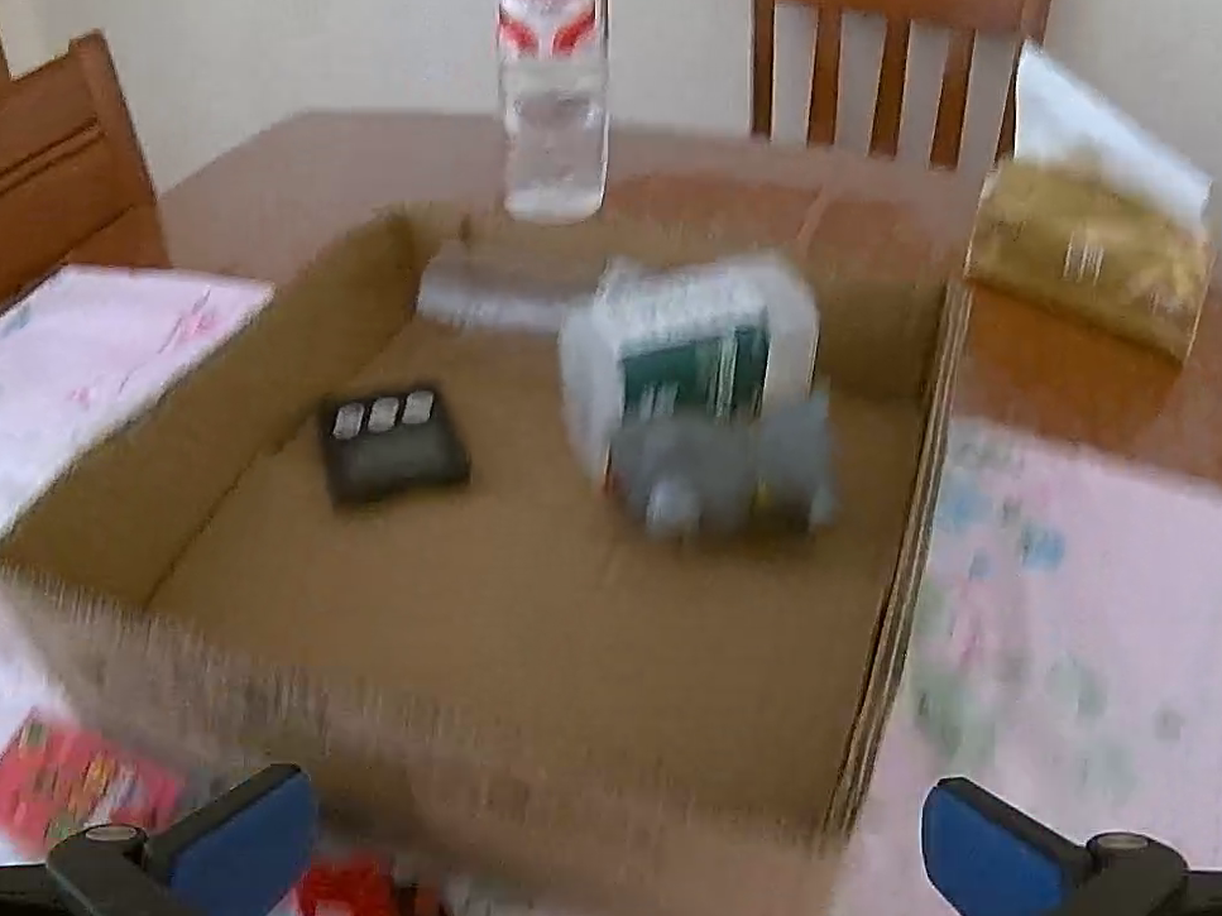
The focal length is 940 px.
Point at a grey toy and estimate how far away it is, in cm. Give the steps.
Position in the image: (686, 474)
Edges: (609, 486), (830, 460)
Size in pixels = √((830 - 609)² + (486 - 460)²) = 223 px
Actual size ≈ 7.0 cm
Depth = focal length × actual size / size in pixels = 940 × 7.0 / 223 = 29.5 cm
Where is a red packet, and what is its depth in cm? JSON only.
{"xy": [54, 781], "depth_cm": 25.8}
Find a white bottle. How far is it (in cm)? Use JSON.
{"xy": [552, 12], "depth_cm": 43.6}
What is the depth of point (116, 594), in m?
0.289
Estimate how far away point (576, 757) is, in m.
0.261
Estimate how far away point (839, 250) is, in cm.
49.6
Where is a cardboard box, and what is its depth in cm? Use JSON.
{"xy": [608, 719], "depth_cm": 26.9}
